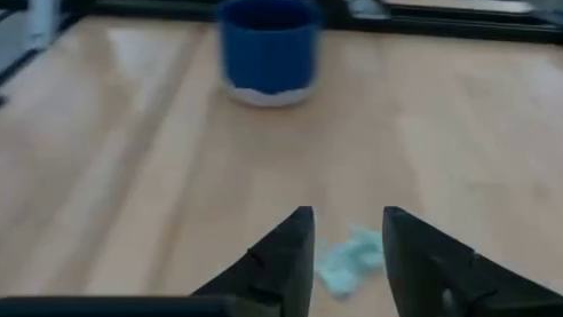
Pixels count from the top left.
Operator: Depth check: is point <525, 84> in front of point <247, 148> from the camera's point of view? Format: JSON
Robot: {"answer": false}
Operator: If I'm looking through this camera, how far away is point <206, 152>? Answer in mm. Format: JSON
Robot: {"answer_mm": 335}
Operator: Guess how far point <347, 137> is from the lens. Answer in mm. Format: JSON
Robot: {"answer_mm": 354}
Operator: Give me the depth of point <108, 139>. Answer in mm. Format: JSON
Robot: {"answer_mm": 348}
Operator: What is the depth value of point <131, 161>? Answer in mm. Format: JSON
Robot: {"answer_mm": 327}
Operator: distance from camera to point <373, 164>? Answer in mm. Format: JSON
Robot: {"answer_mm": 327}
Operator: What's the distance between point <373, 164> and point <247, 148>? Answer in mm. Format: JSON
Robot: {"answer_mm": 115}
